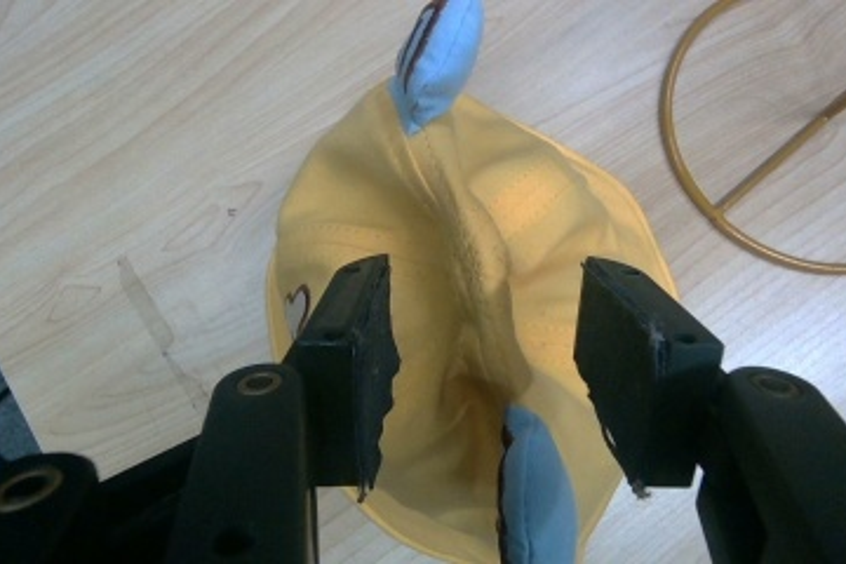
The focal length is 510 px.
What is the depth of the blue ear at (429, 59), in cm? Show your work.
Actual size ≈ 1.8 cm
Endpoints: (405, 47), (466, 78)
Apparent size = √((466 − 405)² + (78 − 47)²) = 68 px
Depth = focal length × actual size ÷ apparent size = 510 × 1.8 ÷ 68 = 13.5 cm
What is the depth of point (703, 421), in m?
0.076
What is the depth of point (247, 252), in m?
0.265
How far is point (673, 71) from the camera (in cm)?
26.4
